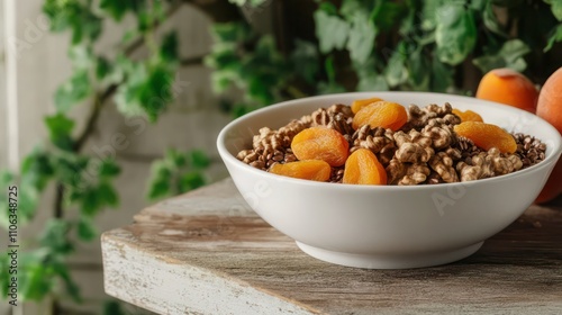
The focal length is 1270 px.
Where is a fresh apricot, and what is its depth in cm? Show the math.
Location: (508, 89)
Edges: (480, 80), (537, 97)
Size in the image = sqrt((537 - 480)^2 + (97 - 80)^2) = 59 px
Real size ≈ 4.3 cm
Distance from the camera = focal length * real size / size in the image = 1270 * 4.3 / 59 = 92.6 cm
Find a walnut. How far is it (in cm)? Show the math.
Location: (431, 116)
Edges: (408, 119), (455, 115)
Size in the image = sqrt((455 - 408)^2 + (119 - 115)^2) = 47 px
Real size ≈ 3.1 cm
Distance from the camera = focal length * real size / size in the image = 1270 * 3.1 / 47 = 83.8 cm
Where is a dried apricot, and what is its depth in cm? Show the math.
Location: (487, 136)
Edges: (454, 126), (516, 145)
Size in the image = sqrt((516 - 454)^2 + (145 - 126)^2) = 65 px
Real size ≈ 4.1 cm
Distance from the camera = focal length * real size / size in the image = 1270 * 4.1 / 65 = 80.1 cm
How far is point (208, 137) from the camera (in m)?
1.298
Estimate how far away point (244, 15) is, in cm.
124.1
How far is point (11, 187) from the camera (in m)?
1.262
